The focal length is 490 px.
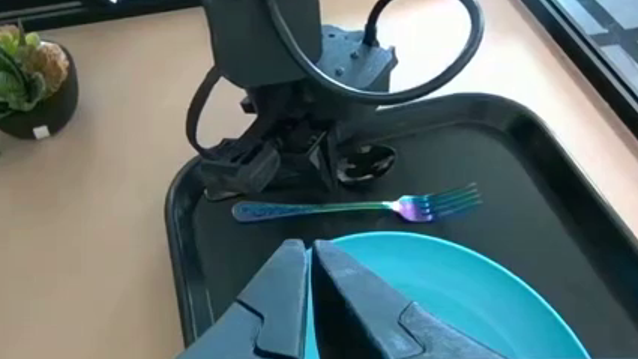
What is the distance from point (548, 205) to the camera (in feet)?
1.469

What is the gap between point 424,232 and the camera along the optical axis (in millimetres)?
427

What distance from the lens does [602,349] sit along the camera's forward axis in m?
0.374

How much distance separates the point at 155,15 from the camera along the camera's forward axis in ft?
1.893

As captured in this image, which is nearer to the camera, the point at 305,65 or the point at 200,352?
the point at 200,352

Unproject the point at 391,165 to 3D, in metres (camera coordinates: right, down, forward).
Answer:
(0.066, -0.013, 0.462)

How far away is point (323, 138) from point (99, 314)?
0.223 metres

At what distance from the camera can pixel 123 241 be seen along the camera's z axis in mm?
401

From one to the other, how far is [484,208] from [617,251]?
103mm

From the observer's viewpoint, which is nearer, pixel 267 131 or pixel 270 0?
pixel 270 0

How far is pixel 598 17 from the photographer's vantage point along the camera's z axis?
2086 mm

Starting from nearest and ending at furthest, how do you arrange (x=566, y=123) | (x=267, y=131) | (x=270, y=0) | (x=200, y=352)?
(x=200, y=352)
(x=270, y=0)
(x=267, y=131)
(x=566, y=123)

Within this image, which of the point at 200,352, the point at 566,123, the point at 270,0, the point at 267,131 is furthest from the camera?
the point at 566,123

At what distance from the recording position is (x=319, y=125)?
14.26 inches

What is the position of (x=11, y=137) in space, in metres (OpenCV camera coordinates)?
(-0.311, -0.043, 0.457)

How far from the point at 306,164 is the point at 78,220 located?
213 mm

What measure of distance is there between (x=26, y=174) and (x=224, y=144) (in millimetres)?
234

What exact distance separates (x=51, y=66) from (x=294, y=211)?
0.847ft

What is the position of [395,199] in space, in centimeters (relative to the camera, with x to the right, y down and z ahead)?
(6.7, 1.8, 44.4)

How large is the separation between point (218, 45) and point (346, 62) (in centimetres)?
11.3

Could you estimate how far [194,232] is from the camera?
414 millimetres

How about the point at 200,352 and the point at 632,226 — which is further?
the point at 632,226

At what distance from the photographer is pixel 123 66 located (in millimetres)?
523
